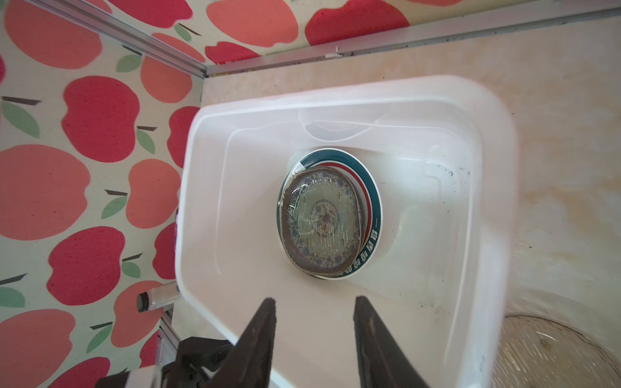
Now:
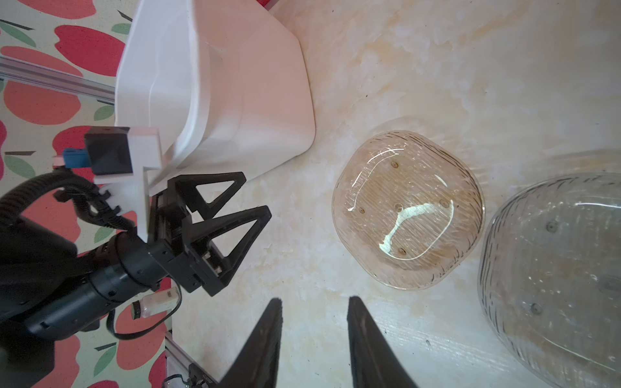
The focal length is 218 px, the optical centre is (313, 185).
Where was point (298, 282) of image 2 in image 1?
hidden
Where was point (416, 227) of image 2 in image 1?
out of view
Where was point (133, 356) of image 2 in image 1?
[127, 335]
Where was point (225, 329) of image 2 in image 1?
hidden
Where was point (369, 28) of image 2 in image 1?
[564, 171]
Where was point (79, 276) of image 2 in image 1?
out of view
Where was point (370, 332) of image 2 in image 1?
on the gripper
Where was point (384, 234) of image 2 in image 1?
out of view
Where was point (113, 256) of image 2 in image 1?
out of view
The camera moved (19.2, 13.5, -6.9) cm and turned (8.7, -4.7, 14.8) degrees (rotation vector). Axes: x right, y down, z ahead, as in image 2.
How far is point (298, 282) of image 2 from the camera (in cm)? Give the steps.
Match in image 1: hidden, so can't triangulate
Estimated depth ~ 34.3 cm
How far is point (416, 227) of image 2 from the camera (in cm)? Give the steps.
Match in image 1: out of view, so can't triangulate
Estimated depth ~ 23.3 cm
